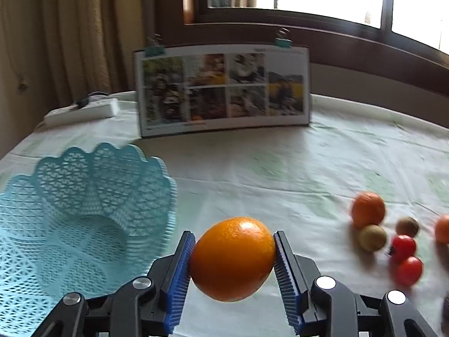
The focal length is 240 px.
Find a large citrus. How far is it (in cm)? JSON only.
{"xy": [230, 261], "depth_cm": 9.3}
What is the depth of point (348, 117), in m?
0.443
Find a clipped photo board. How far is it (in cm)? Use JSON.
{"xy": [198, 88], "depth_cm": 35.8}
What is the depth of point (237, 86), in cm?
36.8
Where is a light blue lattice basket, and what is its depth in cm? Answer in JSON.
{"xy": [87, 224], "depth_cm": 21.4}
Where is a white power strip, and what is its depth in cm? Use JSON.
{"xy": [100, 109], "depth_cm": 43.8}
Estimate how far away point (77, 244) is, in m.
0.192
